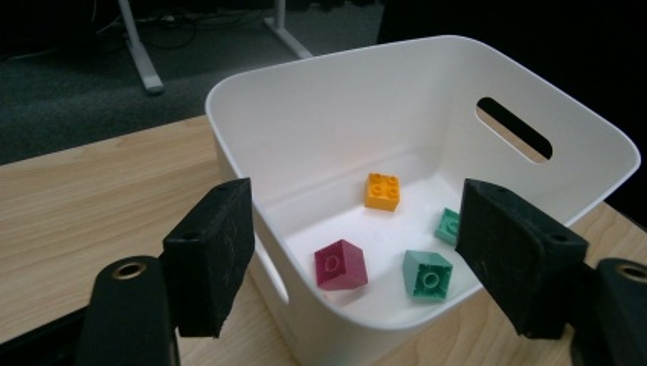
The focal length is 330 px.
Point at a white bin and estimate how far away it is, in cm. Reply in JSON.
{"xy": [321, 115], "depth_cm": 28.2}
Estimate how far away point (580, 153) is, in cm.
25.7
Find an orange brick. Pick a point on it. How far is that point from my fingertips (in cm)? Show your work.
Where the fingertips would meet: at (352, 205), depth: about 11.4 cm
Orange brick: at (383, 189), depth: about 33.3 cm
Ahead = object depth - fingertip depth = 33.3 - 11.4 = 21.9 cm
Right of the fingertips: about 5.0 cm
Down from the fingertips: about -0.1 cm
Total distance = sqrt(ahead^2 + right^2 + down^2) = sqrt(21.9^2 + 5.0^2 + (-0.1)^2) = 22.5 cm
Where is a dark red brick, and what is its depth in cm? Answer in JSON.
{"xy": [341, 266], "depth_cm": 26.0}
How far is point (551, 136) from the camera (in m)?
0.273
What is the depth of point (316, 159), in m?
0.320
